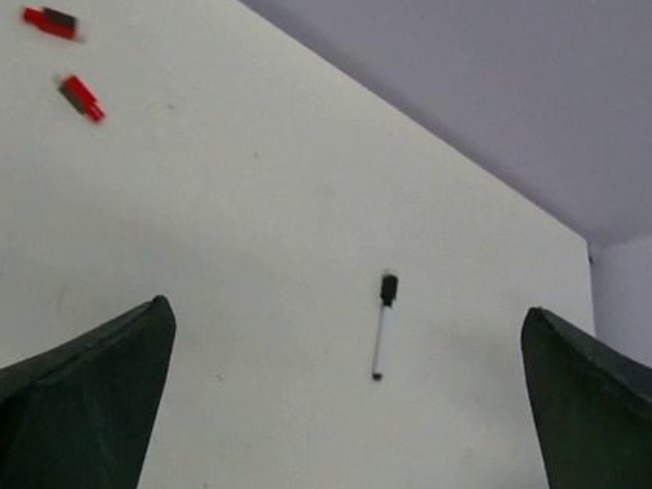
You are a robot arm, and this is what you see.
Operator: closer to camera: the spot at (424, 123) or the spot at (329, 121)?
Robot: I'd say the spot at (329, 121).
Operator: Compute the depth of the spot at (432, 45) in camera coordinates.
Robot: Close to 607 mm.
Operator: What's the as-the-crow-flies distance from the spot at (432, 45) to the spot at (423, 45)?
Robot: Roughly 9 mm in a straight line.
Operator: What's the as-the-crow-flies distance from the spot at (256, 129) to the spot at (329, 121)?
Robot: I get 94 mm.
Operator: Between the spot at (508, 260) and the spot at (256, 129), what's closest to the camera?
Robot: The spot at (256, 129) is in front.
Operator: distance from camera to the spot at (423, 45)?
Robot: Roughly 609 mm.
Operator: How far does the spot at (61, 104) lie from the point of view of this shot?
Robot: The spot at (61, 104) sits about 436 mm away.
